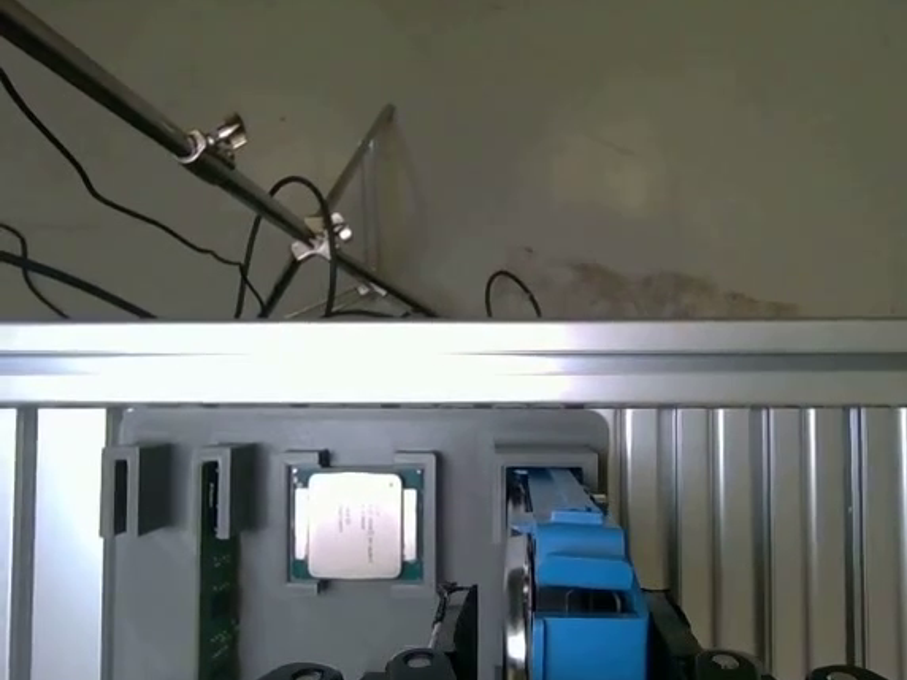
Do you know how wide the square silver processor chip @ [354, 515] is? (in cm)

I'd say 4.9 cm.

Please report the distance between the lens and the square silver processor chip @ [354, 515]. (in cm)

Roughly 24.8 cm.

